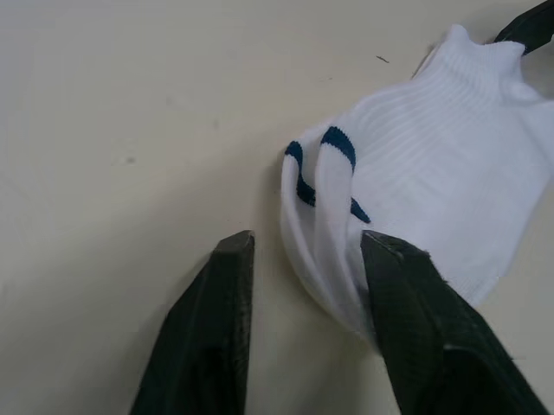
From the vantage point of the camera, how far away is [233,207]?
0.113 m

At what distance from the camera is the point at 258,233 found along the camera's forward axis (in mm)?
110

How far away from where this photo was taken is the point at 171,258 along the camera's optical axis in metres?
0.099

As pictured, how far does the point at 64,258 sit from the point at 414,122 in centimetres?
13.6

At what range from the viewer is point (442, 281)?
0.068 meters

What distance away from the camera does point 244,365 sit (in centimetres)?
7.7

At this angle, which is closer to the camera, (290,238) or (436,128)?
(290,238)

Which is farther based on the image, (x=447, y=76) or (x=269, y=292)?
(x=447, y=76)

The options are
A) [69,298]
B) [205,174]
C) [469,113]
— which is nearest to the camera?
[69,298]

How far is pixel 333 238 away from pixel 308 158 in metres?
0.028

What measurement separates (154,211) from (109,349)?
40 millimetres

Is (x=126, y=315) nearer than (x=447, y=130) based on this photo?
Yes

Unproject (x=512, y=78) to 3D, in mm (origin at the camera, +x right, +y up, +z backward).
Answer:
(136, 74, -193)

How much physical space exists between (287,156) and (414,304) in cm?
5.4

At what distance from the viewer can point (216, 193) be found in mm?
114

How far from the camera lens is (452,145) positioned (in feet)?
0.490

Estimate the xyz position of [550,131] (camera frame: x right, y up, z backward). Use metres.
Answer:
(0.143, 0.039, -0.176)

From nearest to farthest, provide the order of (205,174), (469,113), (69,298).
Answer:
(69,298), (205,174), (469,113)

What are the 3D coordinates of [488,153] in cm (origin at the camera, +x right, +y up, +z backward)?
(9.8, 2.5, -15.6)

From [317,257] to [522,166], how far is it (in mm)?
129

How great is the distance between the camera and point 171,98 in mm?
128

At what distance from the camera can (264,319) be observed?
9.7 centimetres

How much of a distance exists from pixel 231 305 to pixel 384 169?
8.2cm
